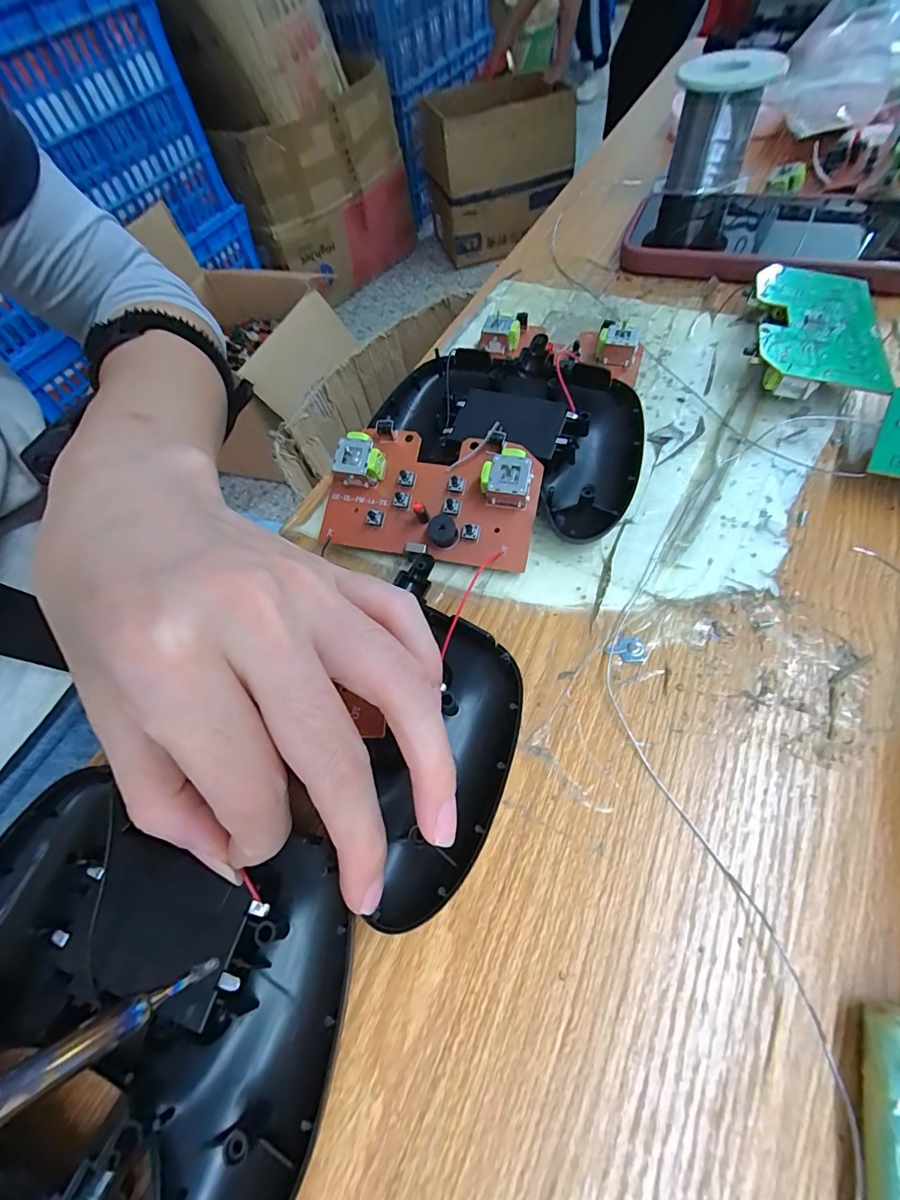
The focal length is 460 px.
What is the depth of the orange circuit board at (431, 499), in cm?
19.8
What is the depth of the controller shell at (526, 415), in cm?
21.7
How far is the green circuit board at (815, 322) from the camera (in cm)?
22.9
